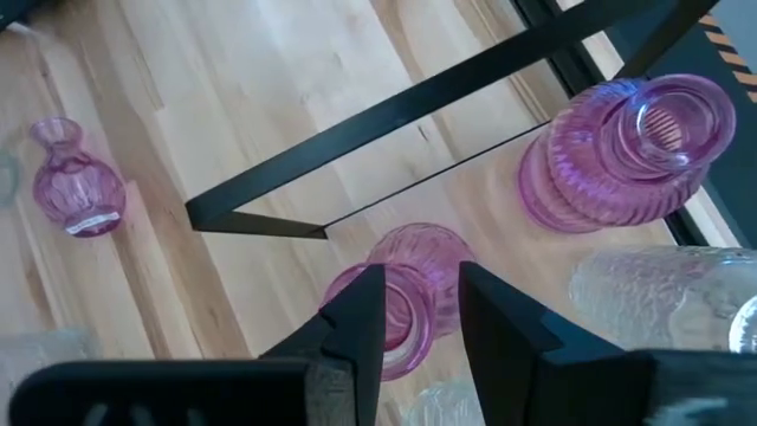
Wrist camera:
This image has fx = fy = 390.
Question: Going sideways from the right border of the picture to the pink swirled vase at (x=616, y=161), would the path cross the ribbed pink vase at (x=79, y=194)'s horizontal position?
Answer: no

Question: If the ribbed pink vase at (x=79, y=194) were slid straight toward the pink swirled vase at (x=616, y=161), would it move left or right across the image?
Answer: right

